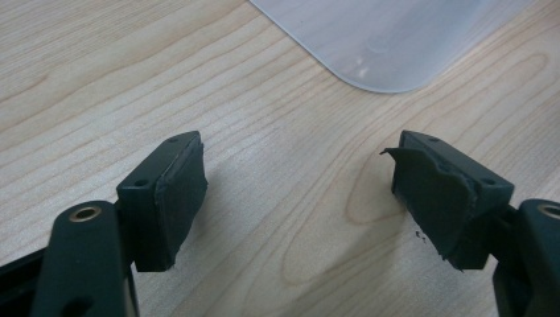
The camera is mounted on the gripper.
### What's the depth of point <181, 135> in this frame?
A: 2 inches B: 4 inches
B

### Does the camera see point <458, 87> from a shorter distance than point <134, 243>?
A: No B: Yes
A

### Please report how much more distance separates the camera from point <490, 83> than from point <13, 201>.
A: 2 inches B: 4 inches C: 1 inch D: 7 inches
C

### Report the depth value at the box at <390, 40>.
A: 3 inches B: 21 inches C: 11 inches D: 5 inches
D

